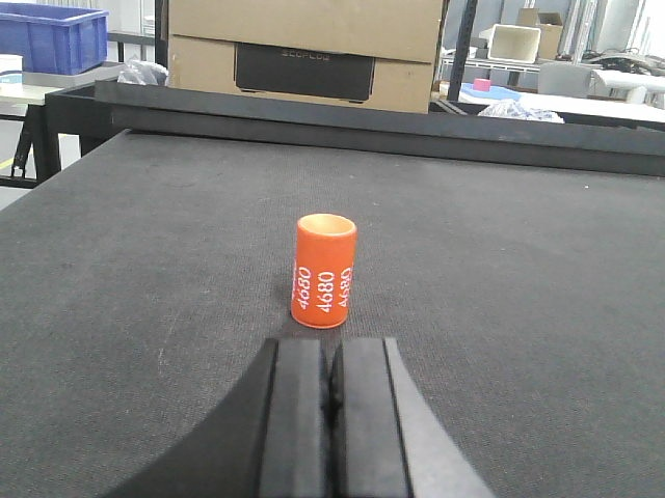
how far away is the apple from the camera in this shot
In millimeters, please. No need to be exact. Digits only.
Apple not found.
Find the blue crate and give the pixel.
<51, 36>
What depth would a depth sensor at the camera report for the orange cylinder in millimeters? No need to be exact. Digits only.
376
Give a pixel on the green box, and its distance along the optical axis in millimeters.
No green box in this image.
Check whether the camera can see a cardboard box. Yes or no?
Yes.
